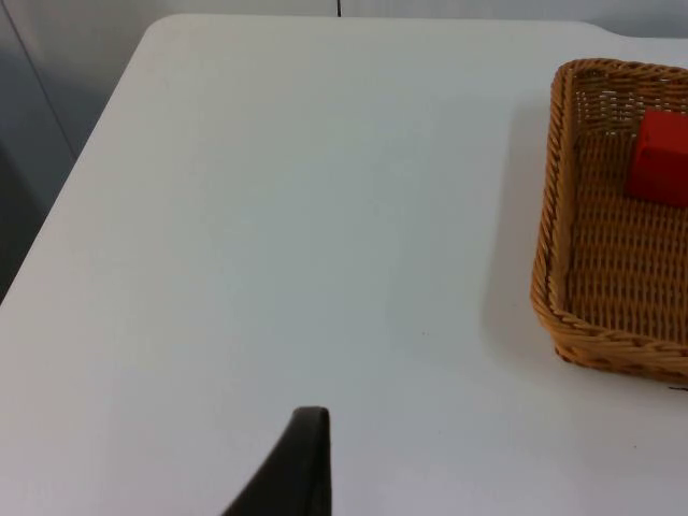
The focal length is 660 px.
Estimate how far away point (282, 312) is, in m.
0.48
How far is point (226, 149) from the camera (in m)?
0.60
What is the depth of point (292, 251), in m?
0.52
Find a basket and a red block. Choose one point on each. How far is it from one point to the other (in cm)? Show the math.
Basket: at (610, 269), depth ≈ 48.4 cm
Red block: at (658, 177), depth ≈ 49.9 cm
Gap across the image ≈ 8.0 cm
Depth gap = 49.9 − 48.4 = 1.5 cm
Straight-line distance = √(gap across the image² + depth gap²) = √(8.0² + 1.5²) = 8.1 cm
